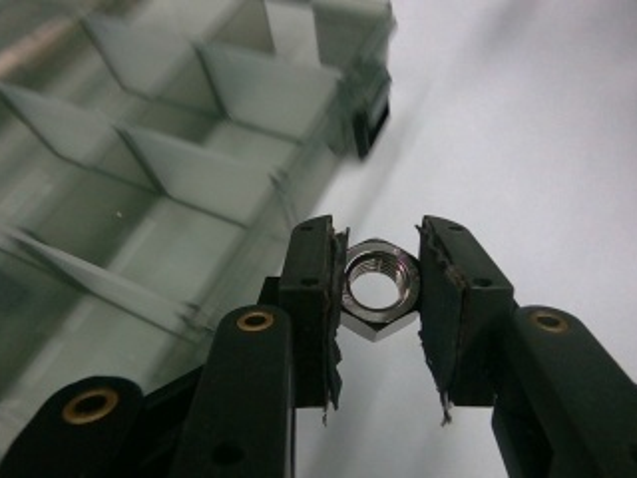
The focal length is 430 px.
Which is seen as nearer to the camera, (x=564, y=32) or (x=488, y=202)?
(x=488, y=202)

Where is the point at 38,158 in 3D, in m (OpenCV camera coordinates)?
(-0.129, -0.037, 0.204)

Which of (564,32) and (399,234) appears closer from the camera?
(399,234)

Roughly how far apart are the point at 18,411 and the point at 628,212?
229mm

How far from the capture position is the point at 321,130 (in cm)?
14.7

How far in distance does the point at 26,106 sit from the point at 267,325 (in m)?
0.162

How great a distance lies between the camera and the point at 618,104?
0.618 feet

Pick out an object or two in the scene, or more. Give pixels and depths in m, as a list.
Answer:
- hex nut (373,289): 0.154 m

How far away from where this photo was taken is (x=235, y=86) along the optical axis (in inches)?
7.26

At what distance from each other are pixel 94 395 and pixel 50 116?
153mm

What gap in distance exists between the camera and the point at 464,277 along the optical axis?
0.073 metres

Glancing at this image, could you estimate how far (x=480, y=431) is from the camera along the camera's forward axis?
128mm

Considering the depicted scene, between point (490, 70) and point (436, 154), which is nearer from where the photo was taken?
point (436, 154)

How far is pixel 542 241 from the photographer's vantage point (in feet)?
0.518

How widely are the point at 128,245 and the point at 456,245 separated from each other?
0.137 m

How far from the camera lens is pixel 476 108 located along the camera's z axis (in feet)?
0.641

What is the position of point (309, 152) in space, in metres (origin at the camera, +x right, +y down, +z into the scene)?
(-0.003, -0.029, 0.145)

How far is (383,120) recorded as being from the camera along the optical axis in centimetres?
18.2
